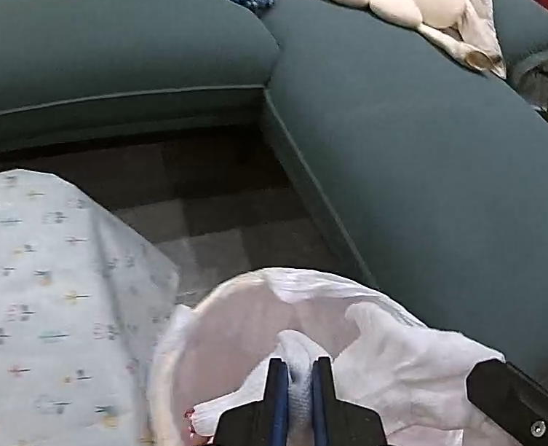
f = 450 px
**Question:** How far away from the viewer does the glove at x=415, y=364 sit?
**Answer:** It's roughly 14.8 cm from the lens.

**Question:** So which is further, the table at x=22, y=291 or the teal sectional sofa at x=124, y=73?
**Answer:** I'd go with the teal sectional sofa.

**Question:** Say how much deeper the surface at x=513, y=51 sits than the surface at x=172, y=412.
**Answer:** Something like 87.6 cm.

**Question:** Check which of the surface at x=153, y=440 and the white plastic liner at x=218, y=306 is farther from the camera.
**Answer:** The white plastic liner at x=218, y=306 is more distant.

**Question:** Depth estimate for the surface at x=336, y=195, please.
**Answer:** 71.8 cm or so.

